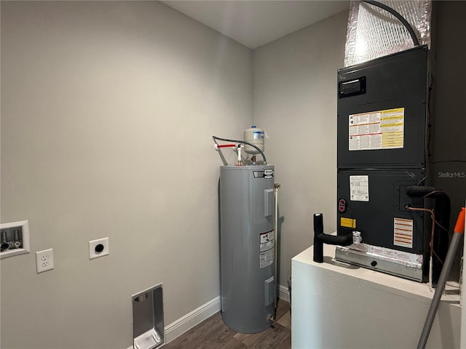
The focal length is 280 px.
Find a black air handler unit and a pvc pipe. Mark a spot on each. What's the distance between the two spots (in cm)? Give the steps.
Black air handler unit: at (384, 161), depth ≈ 161.0 cm
Pvc pipe: at (275, 244), depth ≈ 269.9 cm
Gap in the image plane ≈ 89.0 cm
Depth gap = 269.9 − 161.0 = 108.9 cm
Straight-line distance = √(gap in the image plane² + depth gap²) = √(89.0² + 108.9²) = 140.6 cm
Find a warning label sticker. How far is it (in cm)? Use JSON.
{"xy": [376, 130], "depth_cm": 162.9}
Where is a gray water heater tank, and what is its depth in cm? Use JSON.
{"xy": [246, 246], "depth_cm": 235.8}
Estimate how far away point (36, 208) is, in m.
1.698
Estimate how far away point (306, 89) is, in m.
2.578
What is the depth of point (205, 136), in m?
2.545
